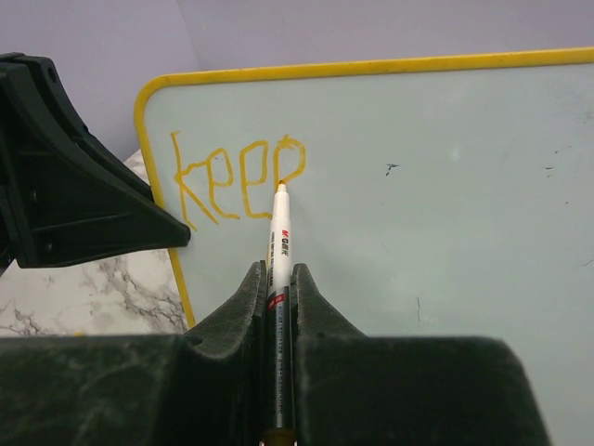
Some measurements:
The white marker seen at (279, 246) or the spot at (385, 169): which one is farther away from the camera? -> the spot at (385, 169)
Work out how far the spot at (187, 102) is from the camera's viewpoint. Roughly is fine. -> approx. 19 cm
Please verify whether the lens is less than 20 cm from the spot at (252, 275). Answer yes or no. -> yes
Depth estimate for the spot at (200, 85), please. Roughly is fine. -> approx. 18 cm
